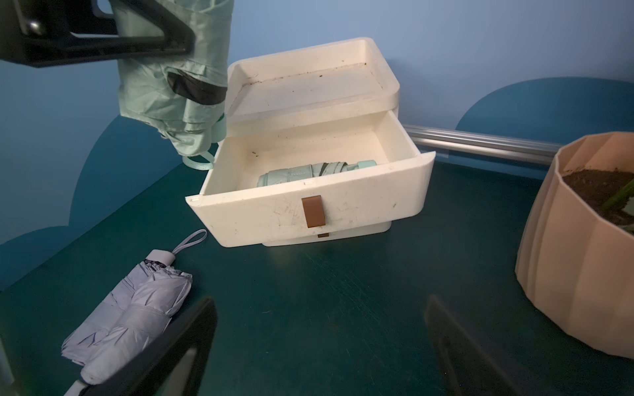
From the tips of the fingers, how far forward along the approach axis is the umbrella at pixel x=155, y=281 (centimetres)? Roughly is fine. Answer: I'd say 21 cm.
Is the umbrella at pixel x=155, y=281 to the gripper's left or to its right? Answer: Left!
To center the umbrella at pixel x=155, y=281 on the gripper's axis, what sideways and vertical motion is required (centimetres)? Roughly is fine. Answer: Move 28 cm to the left and 21 cm down.
